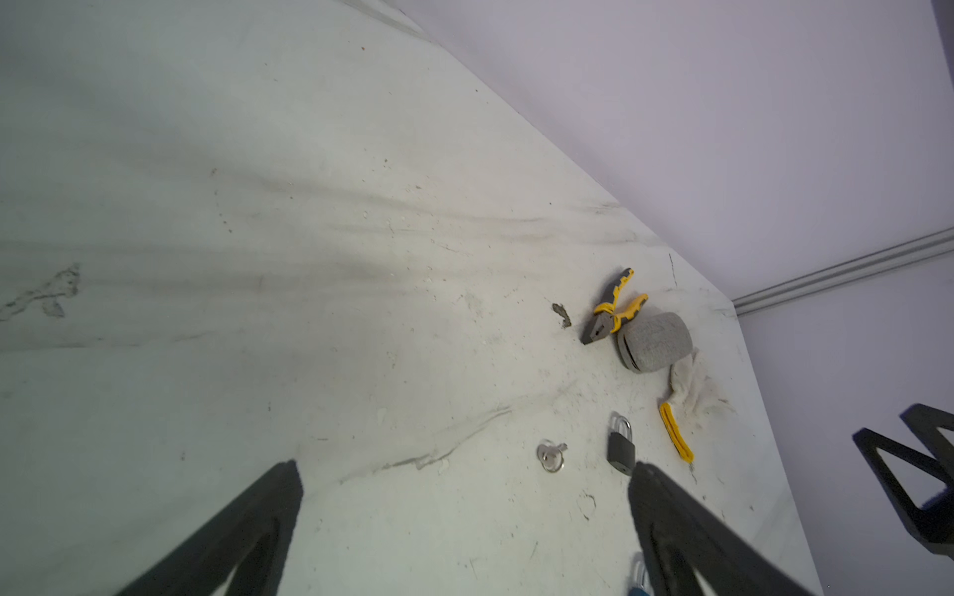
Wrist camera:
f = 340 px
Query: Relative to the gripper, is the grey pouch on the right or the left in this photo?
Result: right
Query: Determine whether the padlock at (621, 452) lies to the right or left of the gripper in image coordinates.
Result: right
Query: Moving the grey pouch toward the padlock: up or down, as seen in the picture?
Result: down
